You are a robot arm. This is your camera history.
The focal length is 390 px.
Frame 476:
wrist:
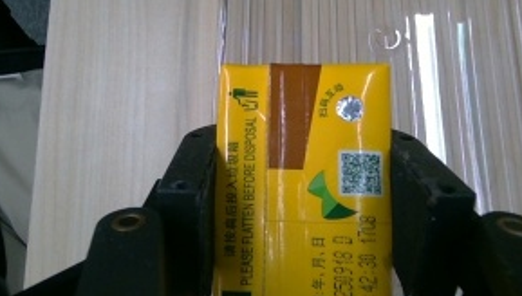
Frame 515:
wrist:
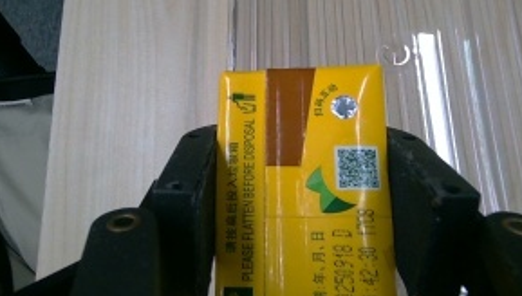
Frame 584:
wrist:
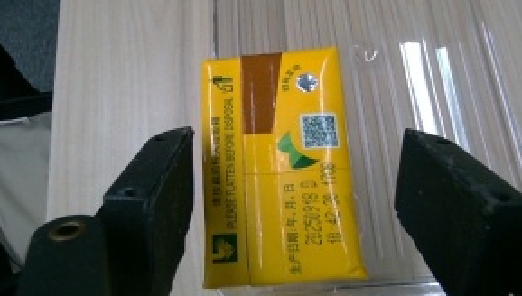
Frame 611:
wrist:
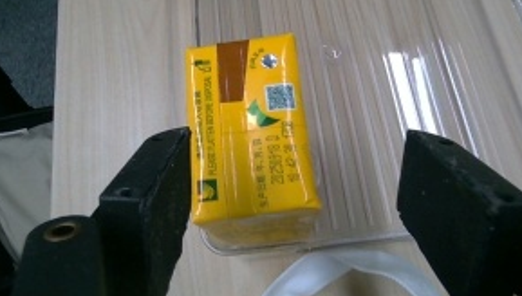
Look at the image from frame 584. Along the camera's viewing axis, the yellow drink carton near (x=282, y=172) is 10.2 cm out.
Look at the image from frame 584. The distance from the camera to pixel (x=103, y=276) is 5.7 cm.
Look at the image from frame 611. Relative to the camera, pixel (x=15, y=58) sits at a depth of 104.6 cm.
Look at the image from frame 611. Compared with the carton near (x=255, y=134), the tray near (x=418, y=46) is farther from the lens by 13.4 cm.
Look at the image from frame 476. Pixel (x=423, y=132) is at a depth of 20.4 cm.
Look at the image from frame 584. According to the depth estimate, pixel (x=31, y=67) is 99.1 cm from the camera.
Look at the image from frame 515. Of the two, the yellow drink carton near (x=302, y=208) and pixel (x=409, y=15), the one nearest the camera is the yellow drink carton near (x=302, y=208).
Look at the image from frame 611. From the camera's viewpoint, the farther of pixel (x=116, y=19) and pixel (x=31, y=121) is pixel (x=31, y=121).
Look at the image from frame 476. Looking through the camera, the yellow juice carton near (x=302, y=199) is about 7.6 cm away.
